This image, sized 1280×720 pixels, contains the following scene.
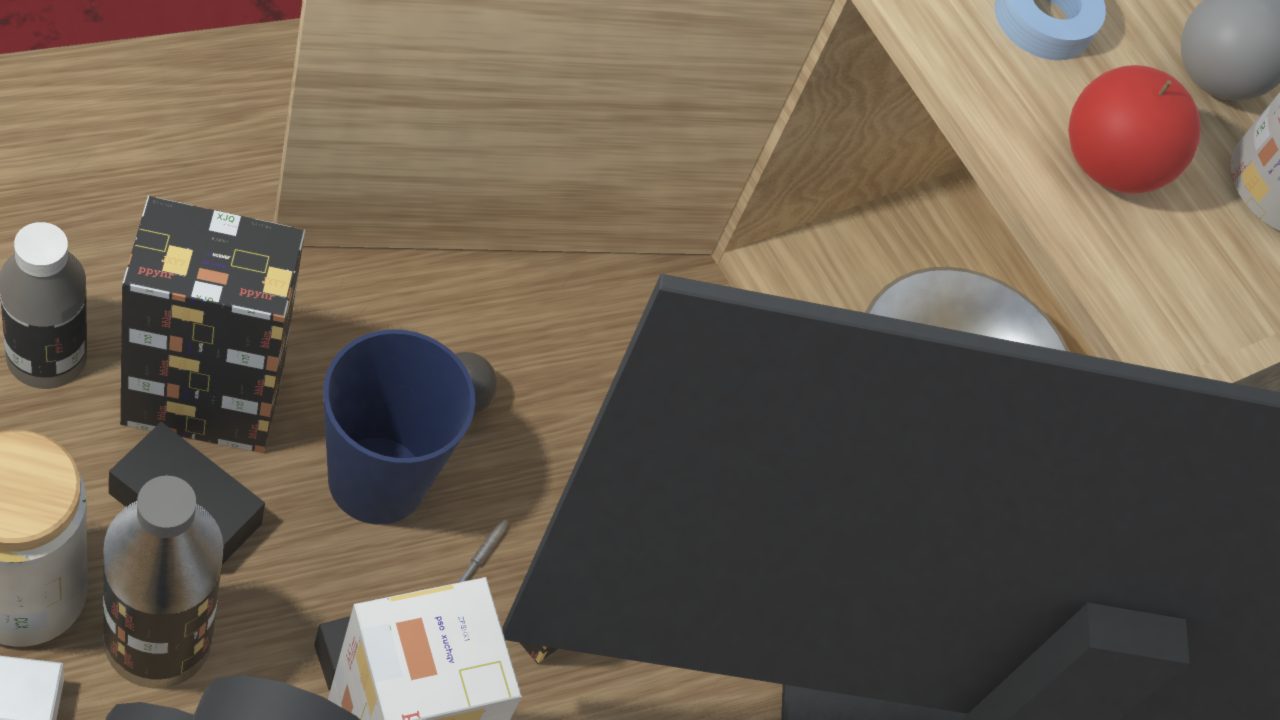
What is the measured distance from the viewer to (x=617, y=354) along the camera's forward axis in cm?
135.9

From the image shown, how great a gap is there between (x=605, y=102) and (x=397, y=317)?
0.711 feet

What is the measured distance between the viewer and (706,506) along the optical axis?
37.72 inches

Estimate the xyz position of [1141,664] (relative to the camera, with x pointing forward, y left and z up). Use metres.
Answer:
(1.017, -0.260, -0.158)

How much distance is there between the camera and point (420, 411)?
124.7 centimetres

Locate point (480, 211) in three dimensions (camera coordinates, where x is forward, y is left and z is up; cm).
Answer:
(133.1, 10.8, 10.1)

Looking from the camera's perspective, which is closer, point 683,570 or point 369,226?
point 683,570

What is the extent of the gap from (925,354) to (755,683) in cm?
48.4

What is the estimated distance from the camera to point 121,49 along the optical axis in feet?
4.563

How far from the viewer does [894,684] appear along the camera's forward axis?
113.1 cm

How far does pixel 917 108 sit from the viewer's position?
1.358 m

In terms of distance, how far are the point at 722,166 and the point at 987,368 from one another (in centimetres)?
51.5

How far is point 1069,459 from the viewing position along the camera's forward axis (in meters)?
0.893

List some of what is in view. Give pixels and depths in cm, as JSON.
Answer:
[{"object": "box", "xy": [206, 322], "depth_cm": 113.0}, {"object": "cup", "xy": [392, 418], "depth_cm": 126.3}]

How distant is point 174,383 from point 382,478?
142 millimetres

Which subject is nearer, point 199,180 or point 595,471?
point 595,471

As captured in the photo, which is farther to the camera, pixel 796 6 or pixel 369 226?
pixel 369 226

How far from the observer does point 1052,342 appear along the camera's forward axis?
1385 mm
